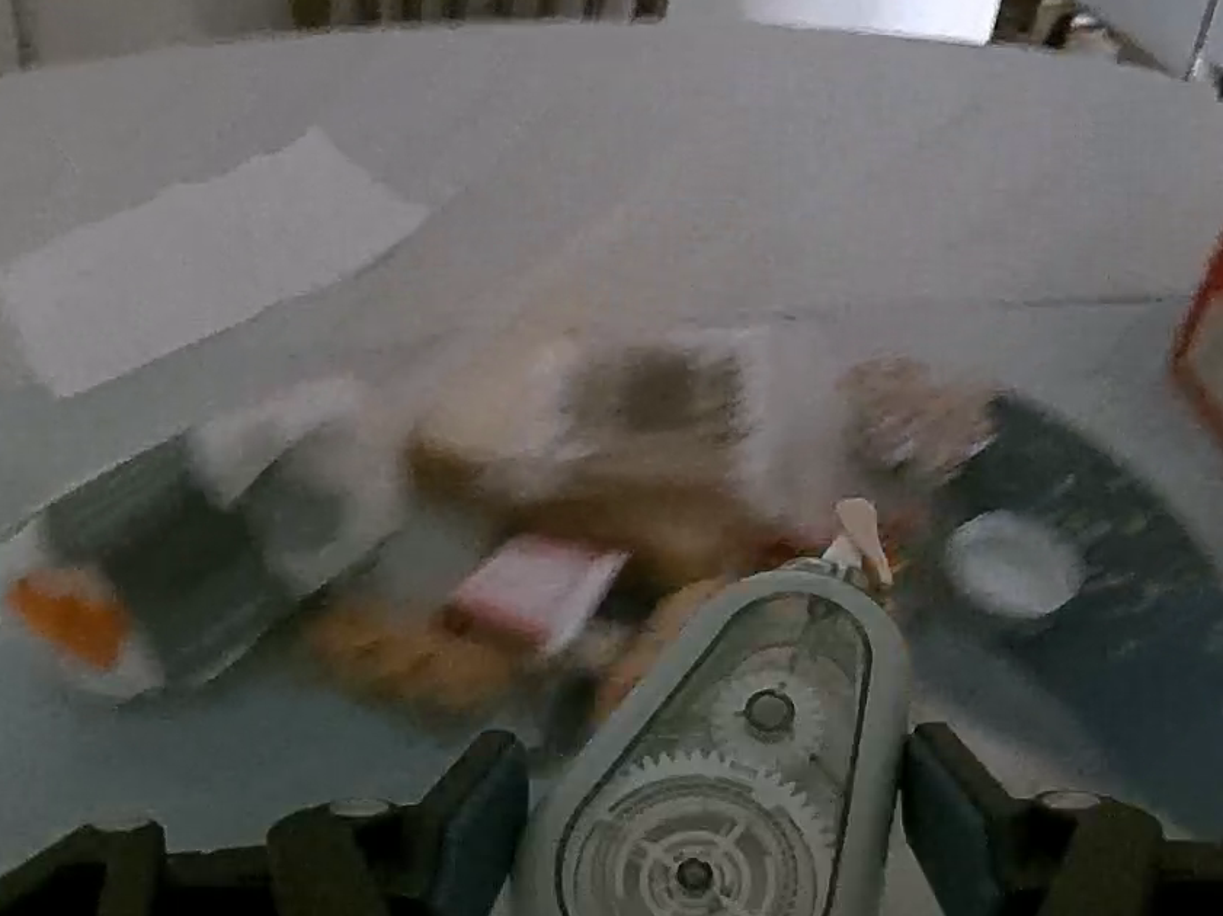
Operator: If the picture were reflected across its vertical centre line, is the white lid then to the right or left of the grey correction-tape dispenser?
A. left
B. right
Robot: A. left
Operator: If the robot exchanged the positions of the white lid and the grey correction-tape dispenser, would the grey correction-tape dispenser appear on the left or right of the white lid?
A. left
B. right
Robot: B. right
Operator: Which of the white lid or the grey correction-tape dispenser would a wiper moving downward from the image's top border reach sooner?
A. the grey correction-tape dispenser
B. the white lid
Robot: B. the white lid
